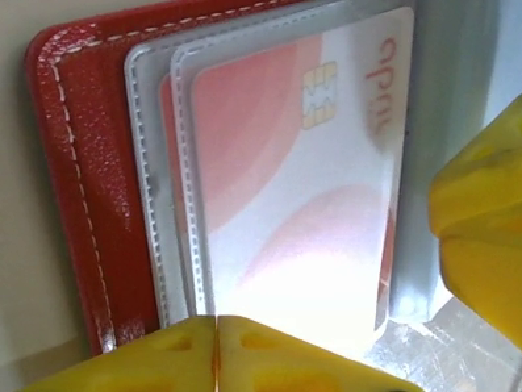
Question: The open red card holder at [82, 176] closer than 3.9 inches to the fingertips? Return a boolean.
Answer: True

